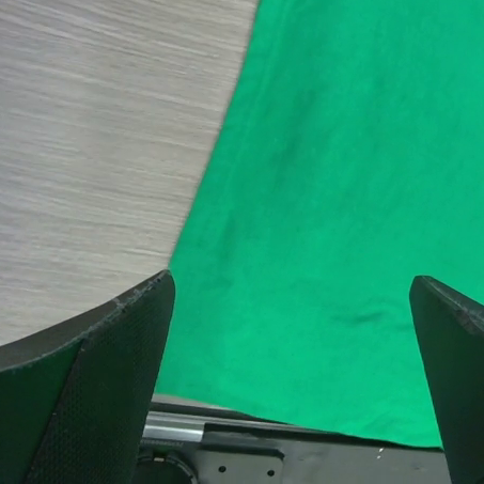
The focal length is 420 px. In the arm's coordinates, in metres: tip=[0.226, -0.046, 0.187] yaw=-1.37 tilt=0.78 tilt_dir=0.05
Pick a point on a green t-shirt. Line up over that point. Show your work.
Green t-shirt: at (422, 131)
Where the gripper would land: (264, 229)
Offset right in the picture ≈ 0.123 m
Offset up in the picture ≈ 0.075 m
Picture right, in the arm's axes = (cos(yaw), sin(yaw)) = (cos(-1.37), sin(-1.37)) = (0.199, -0.980)
Picture up, in the arm's axes = (-sin(yaw), cos(yaw)) = (0.980, 0.199)
Move = offset right * picture right + offset up * picture up = 0.123 * (0.199, -0.980) + 0.075 * (0.980, 0.199) = (0.098, -0.106) m
Target = tip + move = (0.226, -0.046) + (0.098, -0.106) = (0.324, -0.152) m
Distance to move = sqrt(0.098^2 + (-0.106)^2) = 0.144 m
Lined up before the move (within 0.02 m)? 0.144 >= 0.02, so no
